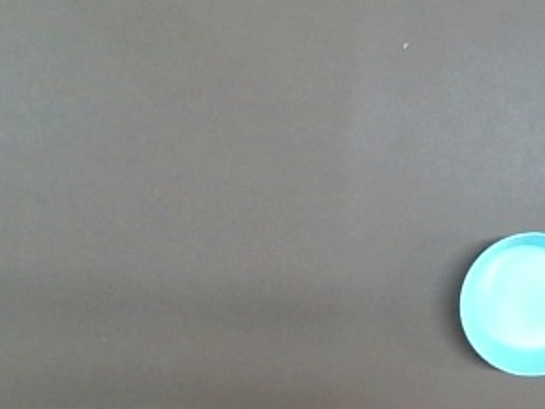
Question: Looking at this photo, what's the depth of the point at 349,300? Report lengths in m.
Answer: 0.637 metres from the camera.

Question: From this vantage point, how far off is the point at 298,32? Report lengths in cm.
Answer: Estimated at 64.5 centimetres.

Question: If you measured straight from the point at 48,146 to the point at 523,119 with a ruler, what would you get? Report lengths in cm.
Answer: Close to 41.3 centimetres.

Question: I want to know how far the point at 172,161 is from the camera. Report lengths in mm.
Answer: Maybe 667 millimetres.

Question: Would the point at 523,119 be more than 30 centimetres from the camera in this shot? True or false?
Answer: True

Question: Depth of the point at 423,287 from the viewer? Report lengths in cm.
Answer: Roughly 62.4 centimetres from the viewpoint.

